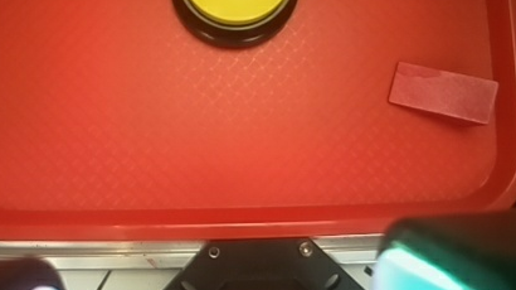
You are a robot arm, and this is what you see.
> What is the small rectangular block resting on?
The block is resting on the red tray.
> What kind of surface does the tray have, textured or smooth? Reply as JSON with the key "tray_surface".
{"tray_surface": "textured"}
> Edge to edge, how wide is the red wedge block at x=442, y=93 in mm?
30 mm
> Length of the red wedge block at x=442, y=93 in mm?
68 mm
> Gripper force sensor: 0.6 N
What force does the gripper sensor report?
The gripper force sensor reports 0.6 N.
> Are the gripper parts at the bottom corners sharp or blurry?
Blurry and out of focus.
